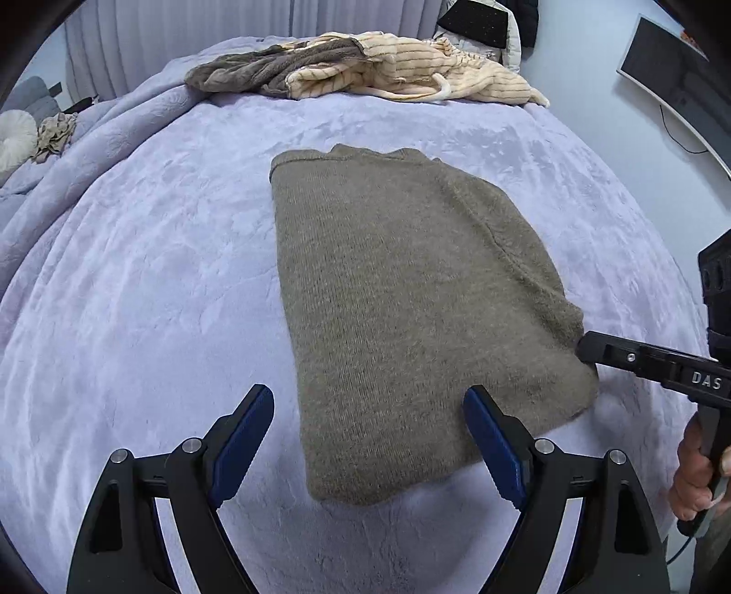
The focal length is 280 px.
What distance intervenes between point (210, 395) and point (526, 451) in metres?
0.17

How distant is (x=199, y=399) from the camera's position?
0.507 ft

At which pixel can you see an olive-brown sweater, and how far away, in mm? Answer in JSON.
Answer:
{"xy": [410, 297], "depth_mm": 163}

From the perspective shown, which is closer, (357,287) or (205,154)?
(357,287)

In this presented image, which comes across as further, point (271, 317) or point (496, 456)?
point (271, 317)

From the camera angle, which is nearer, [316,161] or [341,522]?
[341,522]

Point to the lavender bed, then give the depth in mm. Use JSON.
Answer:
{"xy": [137, 297], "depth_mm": 182}

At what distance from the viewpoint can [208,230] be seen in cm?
22.1

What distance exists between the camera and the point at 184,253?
0.21 metres

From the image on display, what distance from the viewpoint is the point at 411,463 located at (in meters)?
0.12

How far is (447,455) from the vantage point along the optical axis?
124 mm

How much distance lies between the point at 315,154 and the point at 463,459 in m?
0.28

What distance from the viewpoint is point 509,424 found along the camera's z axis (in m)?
0.09

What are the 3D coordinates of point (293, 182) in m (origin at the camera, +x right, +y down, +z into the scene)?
(-0.063, -0.109, 0.216)

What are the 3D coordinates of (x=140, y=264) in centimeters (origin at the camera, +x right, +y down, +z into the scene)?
(-21.0, -4.4, 19.7)

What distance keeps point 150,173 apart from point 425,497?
1.460 ft

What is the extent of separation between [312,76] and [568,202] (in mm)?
436

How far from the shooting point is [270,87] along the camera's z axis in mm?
353

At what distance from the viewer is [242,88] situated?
366 millimetres

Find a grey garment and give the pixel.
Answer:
(256,75)
